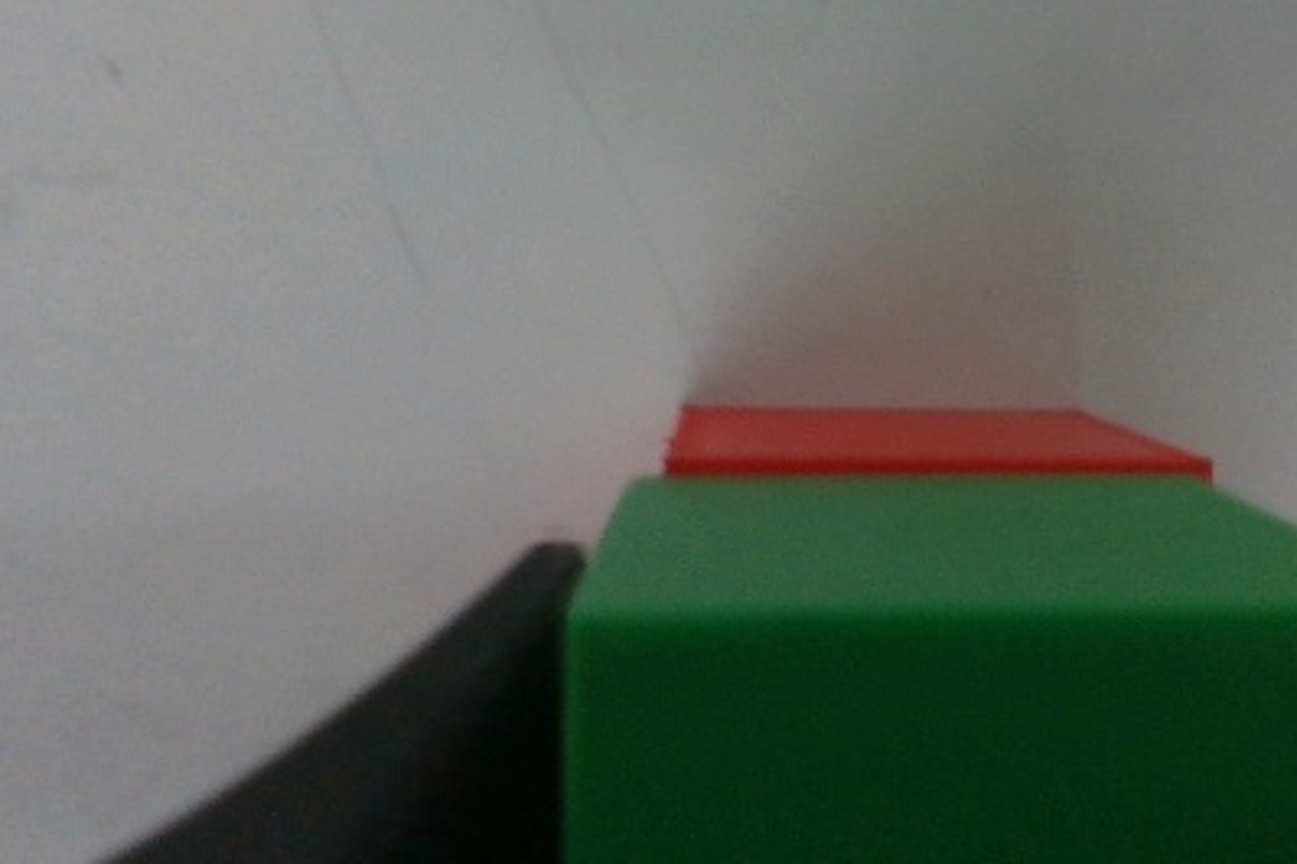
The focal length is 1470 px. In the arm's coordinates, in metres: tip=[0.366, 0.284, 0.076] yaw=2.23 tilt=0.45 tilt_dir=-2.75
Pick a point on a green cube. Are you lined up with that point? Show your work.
Green cube: pixel (1005, 666)
Spot straight below the gripper: (926, 682)
Gap right in the image ≈ -0.001 m
Gap up in the image ≈ 0.007 m
Image right, in the arm's axes = (cos(yaw), sin(yaw)) = (cos(2.23), sin(2.23)) = (-0.612, 0.790)
Image up, in the arm's axes = (-sin(yaw), cos(yaw)) = (-0.790, -0.612)
Move = gap right · image right + gap up · image up = -0.001 · (-0.612, 0.790) + 0.007 · (-0.790, -0.612) = (-0.005, -0.005) m
New position = tip + move = (0.366, 0.284) + (-0.005, -0.005) = (0.361, 0.279) m
Length of the move = √((-0.005)² + (-0.005)²) = 0.007 m
Lined up (within 0.02 m)? 0.007 < 0.02, so yes
